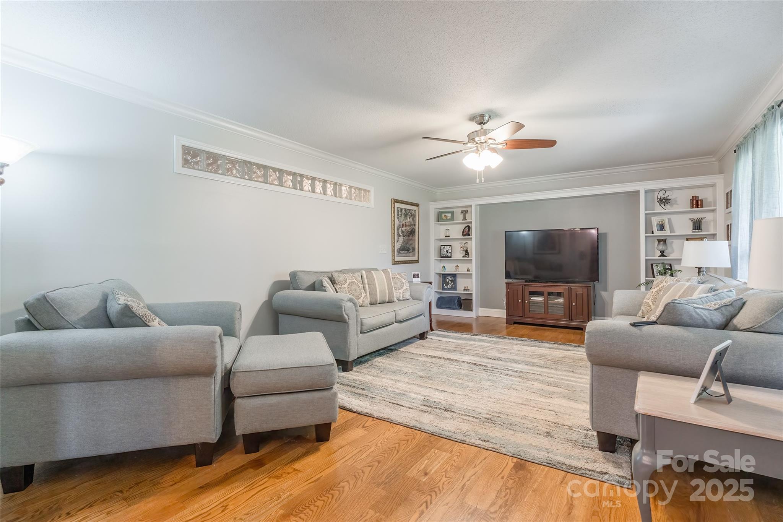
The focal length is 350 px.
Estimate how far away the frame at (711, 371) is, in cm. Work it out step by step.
Edge pixels: (729, 339), (729, 403)
Physical size ≈ 23.7 cm
Size in the image = 403 - 339 = 64 px
Depth = focal length × physical size / size in the image = 350 × 23.7 / 64 = 129.6 cm
